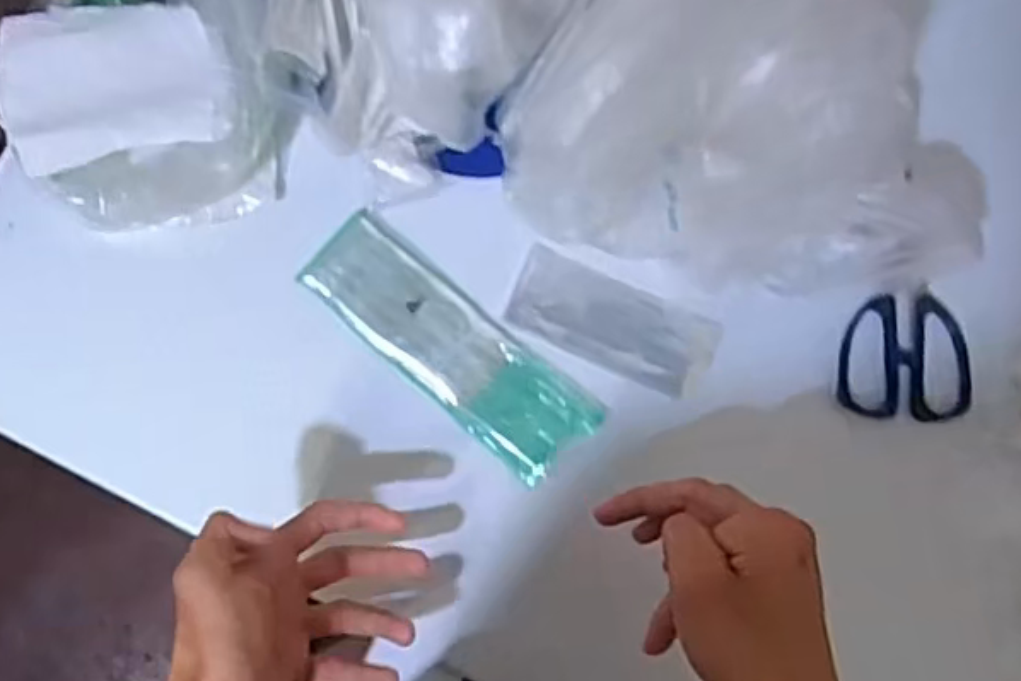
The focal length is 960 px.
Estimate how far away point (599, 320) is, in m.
0.586
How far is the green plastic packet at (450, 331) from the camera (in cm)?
58.6
